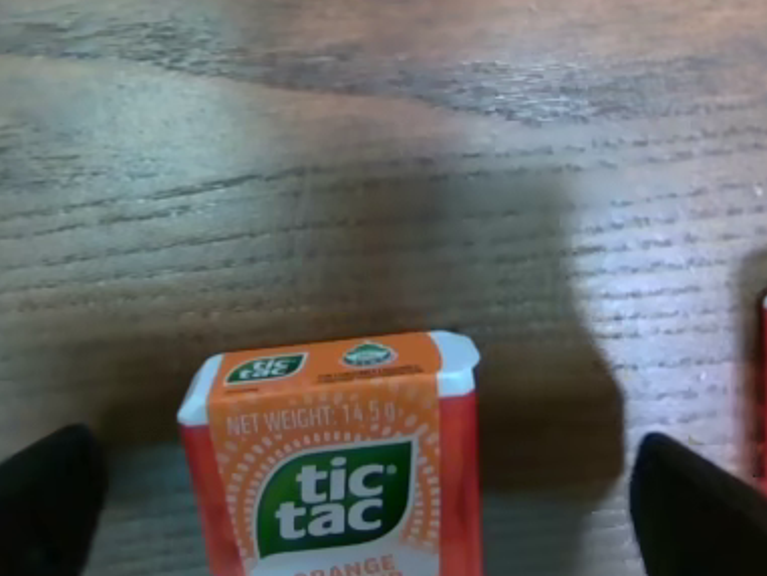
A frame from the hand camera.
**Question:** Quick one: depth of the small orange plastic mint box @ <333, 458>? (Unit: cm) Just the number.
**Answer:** 8.3

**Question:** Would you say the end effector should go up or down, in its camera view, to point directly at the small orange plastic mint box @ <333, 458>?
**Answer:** up

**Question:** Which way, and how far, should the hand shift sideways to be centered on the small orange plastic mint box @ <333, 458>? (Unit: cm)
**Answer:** left: 0.2

